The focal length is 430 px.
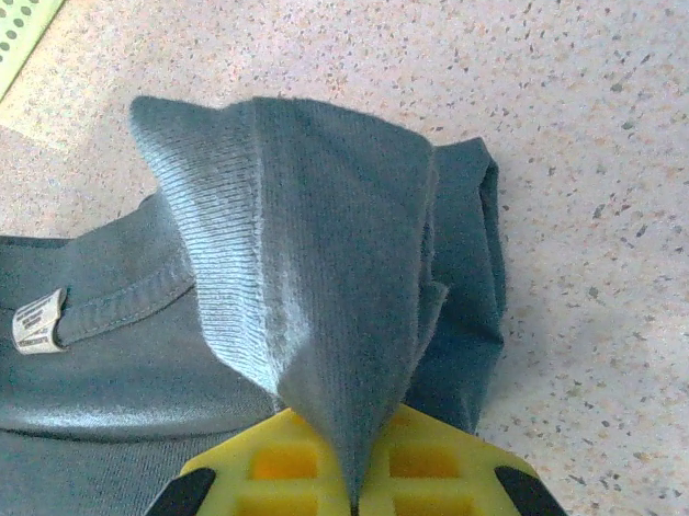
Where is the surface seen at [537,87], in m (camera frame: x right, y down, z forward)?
(0.085, -0.075, 0.187)

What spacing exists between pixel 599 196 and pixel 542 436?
9.5 centimetres

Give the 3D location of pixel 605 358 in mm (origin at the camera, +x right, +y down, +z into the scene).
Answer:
(95, 37, 154)

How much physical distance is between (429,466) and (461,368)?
86 millimetres

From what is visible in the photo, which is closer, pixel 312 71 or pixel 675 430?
pixel 675 430

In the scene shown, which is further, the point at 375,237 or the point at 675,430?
the point at 675,430

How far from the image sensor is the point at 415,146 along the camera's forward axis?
0.256 ft

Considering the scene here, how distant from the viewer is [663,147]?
0.159m

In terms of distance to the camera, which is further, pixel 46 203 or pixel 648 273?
pixel 46 203

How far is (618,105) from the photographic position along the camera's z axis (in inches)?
6.67

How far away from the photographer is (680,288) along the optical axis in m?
0.148

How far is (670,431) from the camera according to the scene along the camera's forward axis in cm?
14.1

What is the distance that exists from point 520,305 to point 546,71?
0.339 ft

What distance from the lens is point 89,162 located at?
362 millimetres

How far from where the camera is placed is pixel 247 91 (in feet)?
0.922

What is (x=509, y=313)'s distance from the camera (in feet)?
0.570

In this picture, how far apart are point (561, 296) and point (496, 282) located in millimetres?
25

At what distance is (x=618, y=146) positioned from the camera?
0.547 ft

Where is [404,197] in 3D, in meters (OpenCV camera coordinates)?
(0.010, -0.010, 0.075)

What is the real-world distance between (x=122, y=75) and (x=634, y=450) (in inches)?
16.75

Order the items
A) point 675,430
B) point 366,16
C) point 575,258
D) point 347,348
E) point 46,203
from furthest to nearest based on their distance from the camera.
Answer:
point 46,203 > point 366,16 > point 575,258 > point 675,430 > point 347,348

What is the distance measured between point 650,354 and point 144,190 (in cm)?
31.5

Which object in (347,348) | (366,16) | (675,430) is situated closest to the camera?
(347,348)
